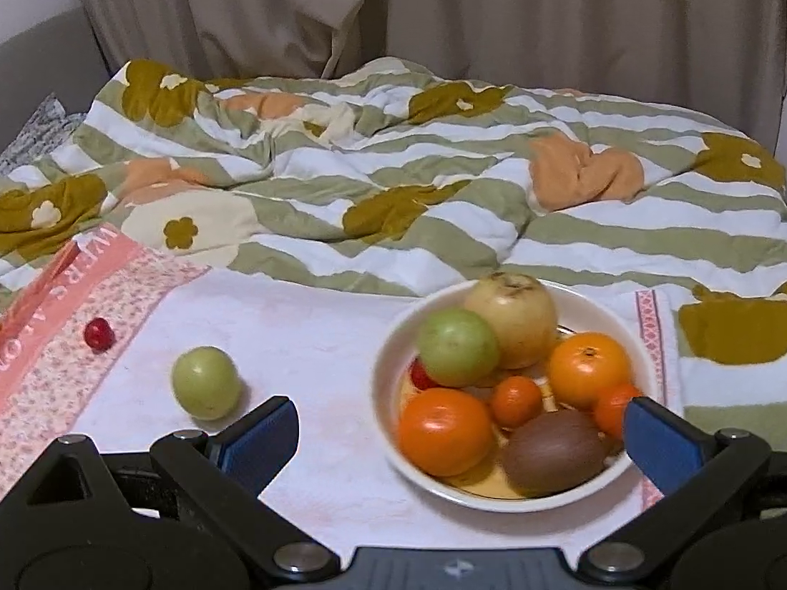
> I'm trying to tell which is farther from the camera, the red fruit at pixel column 97, row 335 or the green apple at pixel column 204, row 377.
The red fruit.
> Teleop here, how wide is the kiwi at pixel column 558, row 450 so I can set the jaws?
About 6.2 centimeters.
> What distance is the kiwi at pixel column 558, row 450 from the camera at?
About 30.1 centimeters.
> Estimate the real-world distance between the red fruit at pixel column 97, row 335 and the green apple at pixel column 204, row 377.
About 17.3 centimeters.
